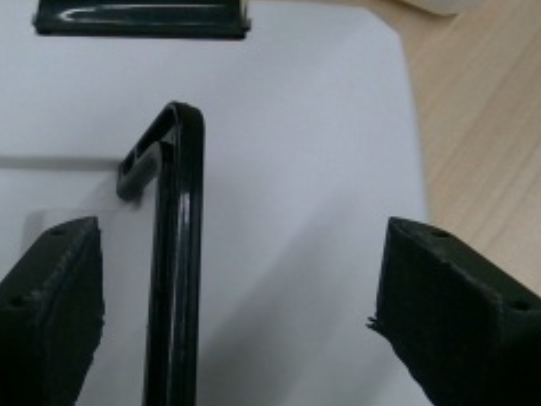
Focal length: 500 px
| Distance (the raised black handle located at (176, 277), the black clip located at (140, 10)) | 10.5cm |
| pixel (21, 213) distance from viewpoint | 13.8cm |
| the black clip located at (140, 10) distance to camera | 15.9cm |
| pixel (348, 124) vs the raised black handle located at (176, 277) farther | Pixel (348, 124) |
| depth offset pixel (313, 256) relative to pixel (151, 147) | 2.7cm |
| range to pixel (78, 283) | 7.9cm |
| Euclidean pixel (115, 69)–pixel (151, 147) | 5.2cm |
